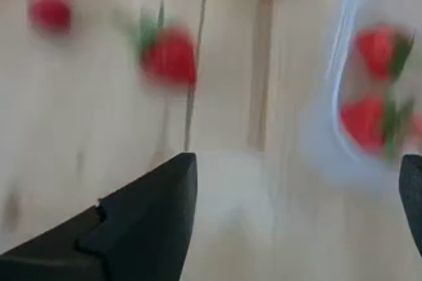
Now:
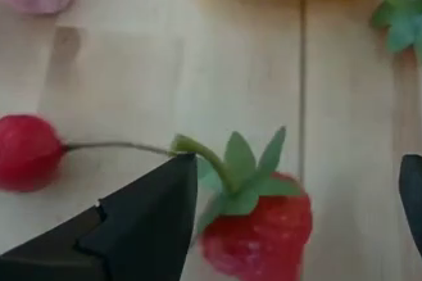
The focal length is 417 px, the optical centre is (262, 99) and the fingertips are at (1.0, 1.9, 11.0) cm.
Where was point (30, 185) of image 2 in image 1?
[58, 27]
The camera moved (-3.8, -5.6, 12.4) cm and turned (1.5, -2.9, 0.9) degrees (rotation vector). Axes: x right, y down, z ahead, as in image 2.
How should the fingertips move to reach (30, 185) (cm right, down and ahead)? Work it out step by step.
In image 1: (58, 27)
Lens distortion: small
Without the rotation = (58, 27) rotated by (-1.5, 2.9, -0.9) degrees = (83, 43)
Disparity in y = 43 - 185 = -142 px
Pixels from centre = 43 - 99 = -56 px
Depth = (focal length × move down - pixels from centre × move ahead) / disparity = (417 × (-5.6) - (-56) × 12.4) / (-142) = (-2335.2 - (-694.4)) / (-142) = -1640.8 / (-142) = 11.6 cm
Right of the camera = (x - centre x) × depth / focal length = (30 - 262) × 11.6 / 417 = -6.5 cm
Down from the camera = (y - centre y) × depth / focal length = (185 - 99) × 11.6 / 417 = 2.4 cm
From the fingertips = (right, down, depth) - fingertips = (-6.5, 2.4, 11.6) - (1.0, 1.9, 11.0) = (-7.5, 0.5, 0.6) cm
Between the fingers? no
